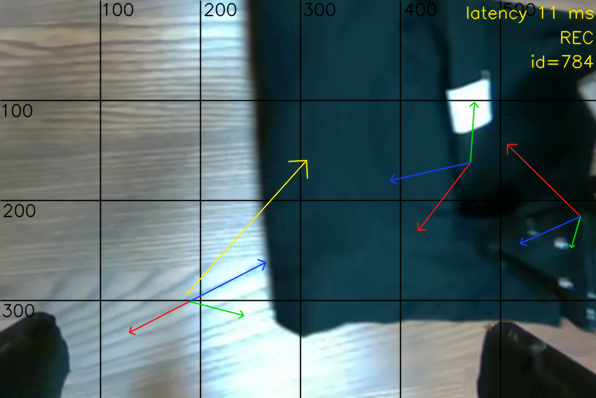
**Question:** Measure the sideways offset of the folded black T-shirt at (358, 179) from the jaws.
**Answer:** Right: 0.056 m

